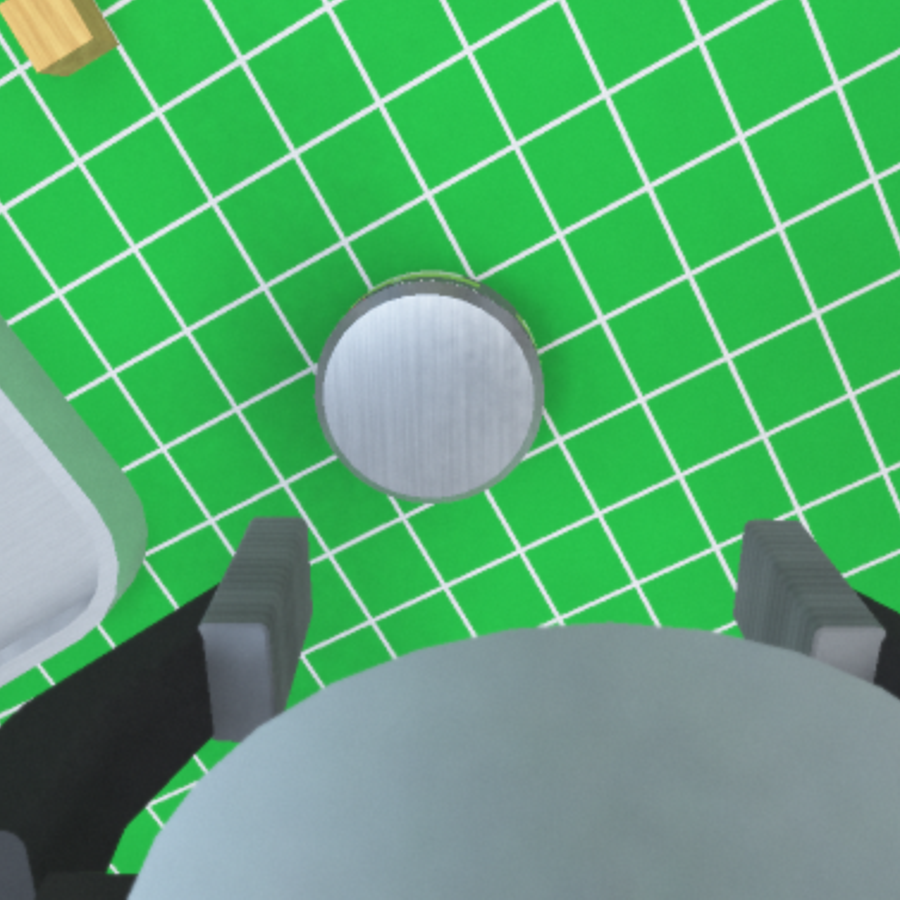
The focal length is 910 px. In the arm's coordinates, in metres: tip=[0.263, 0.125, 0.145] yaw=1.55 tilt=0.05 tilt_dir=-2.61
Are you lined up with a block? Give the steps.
Block: pixel (58, 27)
Where the gripper would land: (504, 328)
Gap right in the picture: about -0.151 m
Gap up in the picture: about 0.099 m
Picture right, in the arm's axes = (cos(yaw), sin(yaw)) = (cos(1.55), sin(1.55)) = (0.021, 1.000)
Picture up, in the arm's axes = (-sin(yaw), cos(yaw)) = (-1.000, 0.021)
Move = gap right * picture right + gap up * picture up = -0.151 * (0.021, 1.000) + 0.099 * (-1.000, 0.021) = (-0.102, -0.149) m
Goal = tip + move = (0.263, 0.125) + (-0.102, -0.149) = (0.161, -0.024) m
Length of the move = sqrt((-0.102)^2 + (-0.149)^2) = 0.181 m
Lined up (within 0.02 m)? 0.181 >= 0.02, so no
